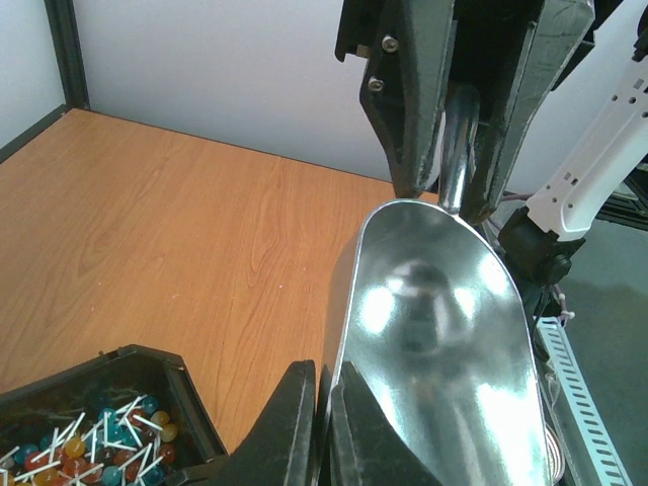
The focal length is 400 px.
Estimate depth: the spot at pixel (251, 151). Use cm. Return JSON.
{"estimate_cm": 73.0}
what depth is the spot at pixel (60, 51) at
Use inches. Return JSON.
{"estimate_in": 26.8}
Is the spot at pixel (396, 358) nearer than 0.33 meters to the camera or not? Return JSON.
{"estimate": true}
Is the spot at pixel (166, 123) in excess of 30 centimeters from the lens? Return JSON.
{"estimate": true}
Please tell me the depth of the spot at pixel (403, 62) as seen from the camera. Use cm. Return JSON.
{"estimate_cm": 13.5}
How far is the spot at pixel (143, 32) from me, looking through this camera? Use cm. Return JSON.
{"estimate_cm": 67.5}
